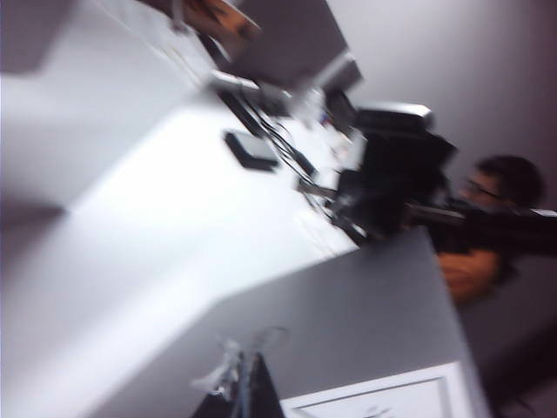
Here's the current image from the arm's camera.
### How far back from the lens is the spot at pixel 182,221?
~49.5 cm

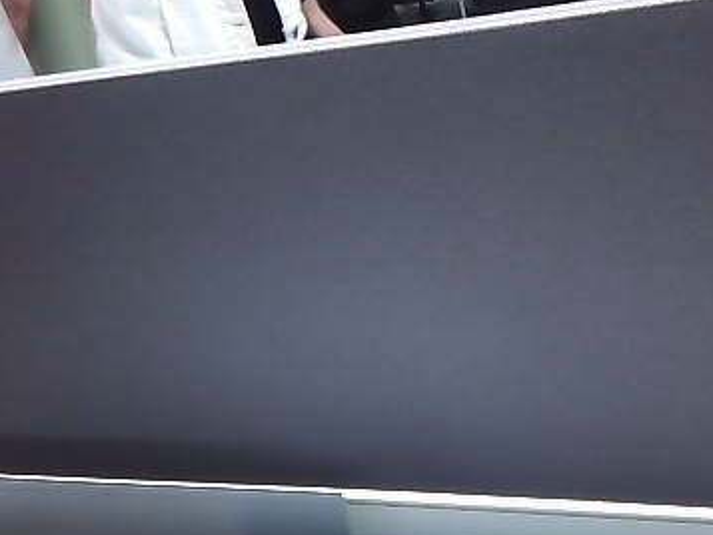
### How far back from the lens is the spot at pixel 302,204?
~54.5 cm

